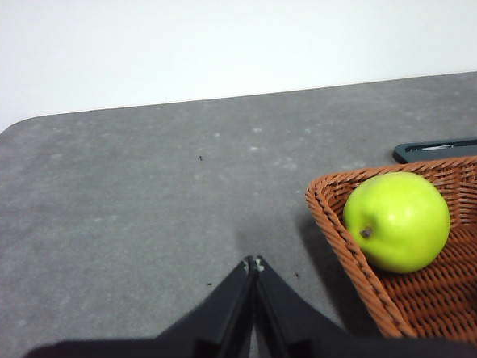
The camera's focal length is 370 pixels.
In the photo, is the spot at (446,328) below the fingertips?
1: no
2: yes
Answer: 2: yes
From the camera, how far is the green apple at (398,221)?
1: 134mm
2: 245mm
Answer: 2: 245mm
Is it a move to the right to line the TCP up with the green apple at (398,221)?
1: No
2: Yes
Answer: 2: Yes
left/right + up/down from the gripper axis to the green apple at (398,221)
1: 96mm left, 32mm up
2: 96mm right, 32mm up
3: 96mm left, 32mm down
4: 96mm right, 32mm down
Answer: 4: 96mm right, 32mm down
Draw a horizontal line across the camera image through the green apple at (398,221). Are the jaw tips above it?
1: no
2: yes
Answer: 1: no
